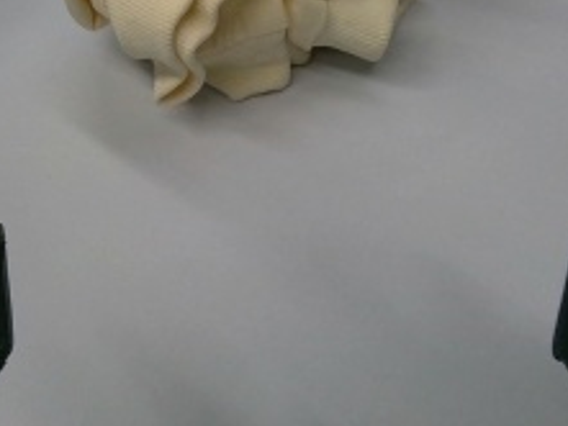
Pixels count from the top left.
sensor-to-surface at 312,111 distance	0.233 metres
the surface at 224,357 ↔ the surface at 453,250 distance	0.079 metres
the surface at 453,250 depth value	0.183 metres
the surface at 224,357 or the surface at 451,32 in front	The surface at 224,357
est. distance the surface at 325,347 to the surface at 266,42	0.121 metres
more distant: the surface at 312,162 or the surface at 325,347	The surface at 312,162
